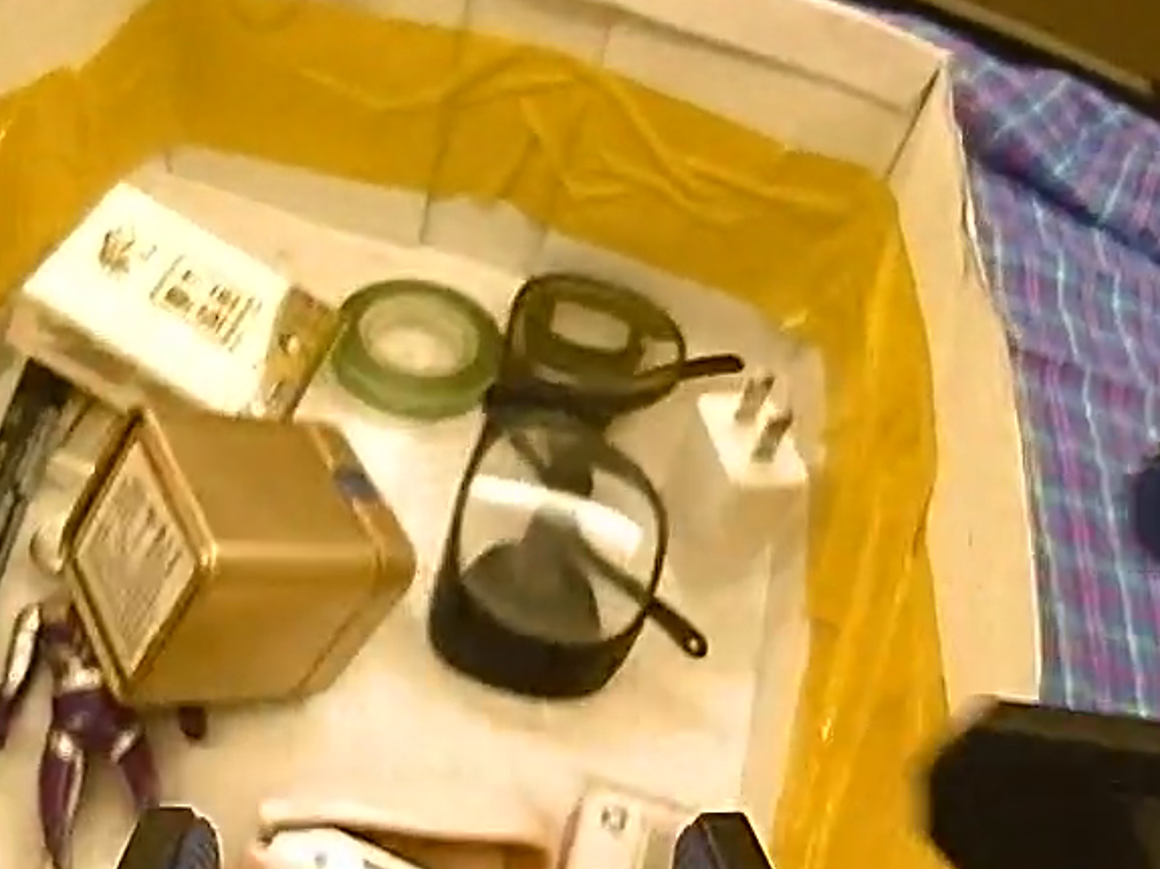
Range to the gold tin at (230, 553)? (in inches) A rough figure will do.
Its depth is about 9 in.
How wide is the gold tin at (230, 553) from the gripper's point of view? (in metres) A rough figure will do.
I'd say 0.07 m.
